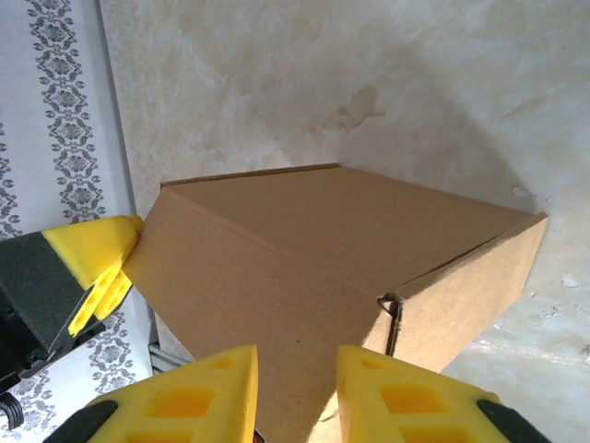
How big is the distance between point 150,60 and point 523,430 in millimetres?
603

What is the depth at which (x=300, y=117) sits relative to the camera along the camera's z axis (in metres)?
0.33

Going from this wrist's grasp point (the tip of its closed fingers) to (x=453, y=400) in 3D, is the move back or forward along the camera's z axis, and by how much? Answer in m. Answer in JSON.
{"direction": "back", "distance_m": 0.029}

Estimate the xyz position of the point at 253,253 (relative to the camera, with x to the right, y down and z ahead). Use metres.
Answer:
(-0.016, 0.010, 0.137)

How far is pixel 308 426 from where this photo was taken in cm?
10.7

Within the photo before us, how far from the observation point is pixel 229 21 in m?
0.38

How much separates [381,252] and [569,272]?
13.4 centimetres

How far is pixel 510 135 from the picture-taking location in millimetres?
207

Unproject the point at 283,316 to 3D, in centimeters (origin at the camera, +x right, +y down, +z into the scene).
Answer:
(-0.4, 3.0, 12.0)

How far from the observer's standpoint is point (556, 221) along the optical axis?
196mm

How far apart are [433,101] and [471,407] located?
0.22m

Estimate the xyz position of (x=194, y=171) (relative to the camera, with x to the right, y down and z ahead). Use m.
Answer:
(-0.135, -0.072, 0.483)

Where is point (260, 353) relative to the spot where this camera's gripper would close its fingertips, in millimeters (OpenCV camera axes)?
(-12, 7, 27)

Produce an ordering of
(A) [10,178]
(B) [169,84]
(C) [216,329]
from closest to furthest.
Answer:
(C) [216,329]
(B) [169,84]
(A) [10,178]

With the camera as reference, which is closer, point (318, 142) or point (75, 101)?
point (318, 142)

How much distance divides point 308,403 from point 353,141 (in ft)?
0.72

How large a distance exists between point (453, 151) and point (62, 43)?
741 mm

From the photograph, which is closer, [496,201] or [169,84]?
[496,201]

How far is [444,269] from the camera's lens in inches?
4.88

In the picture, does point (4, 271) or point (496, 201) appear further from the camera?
point (496, 201)

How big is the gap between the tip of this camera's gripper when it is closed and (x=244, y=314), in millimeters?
43

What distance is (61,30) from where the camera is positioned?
2.172 feet

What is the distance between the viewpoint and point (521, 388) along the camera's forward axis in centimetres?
22.1

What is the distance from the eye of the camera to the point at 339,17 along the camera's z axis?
0.919ft

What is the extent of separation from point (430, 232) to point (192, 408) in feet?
0.41

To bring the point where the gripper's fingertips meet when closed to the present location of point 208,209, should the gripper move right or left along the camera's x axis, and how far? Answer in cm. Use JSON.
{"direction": "left", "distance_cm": 4.0}

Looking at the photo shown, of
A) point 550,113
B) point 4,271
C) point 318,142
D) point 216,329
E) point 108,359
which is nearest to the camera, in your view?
point 216,329
